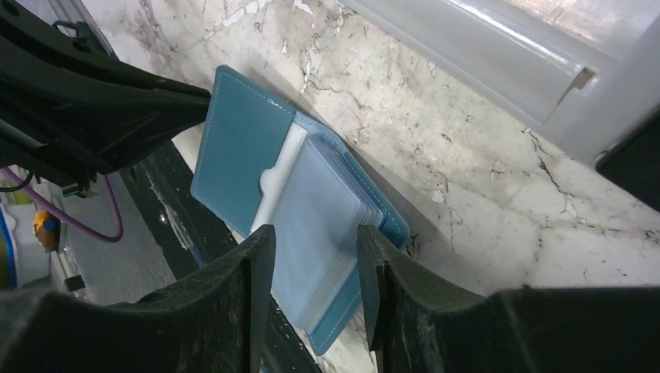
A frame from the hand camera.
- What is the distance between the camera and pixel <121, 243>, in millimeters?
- 466 millimeters
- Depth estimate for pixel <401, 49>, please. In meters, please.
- 0.153 meters
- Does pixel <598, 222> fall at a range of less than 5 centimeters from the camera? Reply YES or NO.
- NO
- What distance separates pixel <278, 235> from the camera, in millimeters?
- 201 millimeters
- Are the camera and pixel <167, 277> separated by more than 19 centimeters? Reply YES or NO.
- YES
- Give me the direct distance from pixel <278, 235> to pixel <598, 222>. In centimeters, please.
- 15.2 centimeters
